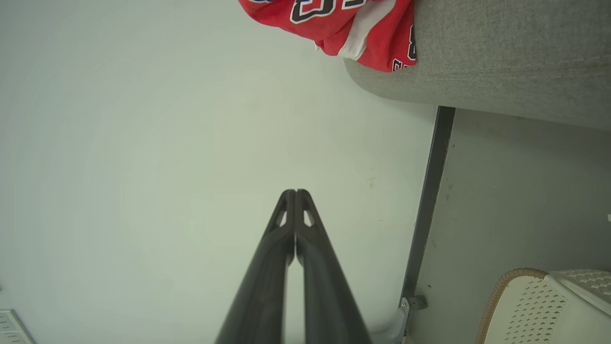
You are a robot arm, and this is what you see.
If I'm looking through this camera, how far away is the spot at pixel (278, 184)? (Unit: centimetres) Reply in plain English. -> Measured from the camera, the spot at pixel (278, 184) is 62.1 centimetres away.
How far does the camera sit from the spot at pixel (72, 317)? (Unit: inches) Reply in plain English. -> The spot at pixel (72, 317) appears at a camera distance of 27.6 inches.
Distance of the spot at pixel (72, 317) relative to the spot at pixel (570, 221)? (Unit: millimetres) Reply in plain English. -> distance from the spot at pixel (570, 221) to the spot at pixel (72, 317) is roughly 1290 millimetres
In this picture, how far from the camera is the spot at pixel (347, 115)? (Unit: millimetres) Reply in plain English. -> From the viewpoint of this photo, the spot at pixel (347, 115) is 569 millimetres away.
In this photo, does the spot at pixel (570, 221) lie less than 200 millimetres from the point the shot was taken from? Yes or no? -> no
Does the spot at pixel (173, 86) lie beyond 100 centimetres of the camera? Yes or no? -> no
